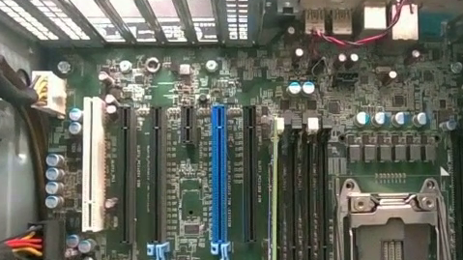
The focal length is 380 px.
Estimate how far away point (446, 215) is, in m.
0.261
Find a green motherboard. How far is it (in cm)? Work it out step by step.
Pixel: (193, 243)
Edges: (67, 226), (457, 215)
Apparent size = √((457 − 67)² + (226 − 215)²) = 390 px
Actual size ≈ 26.4 cm
Distance = focal length × actual size / apparent size = 380 × 26.4 / 390 = 25.7 cm
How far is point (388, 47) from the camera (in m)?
0.253
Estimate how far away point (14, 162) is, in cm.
23.2
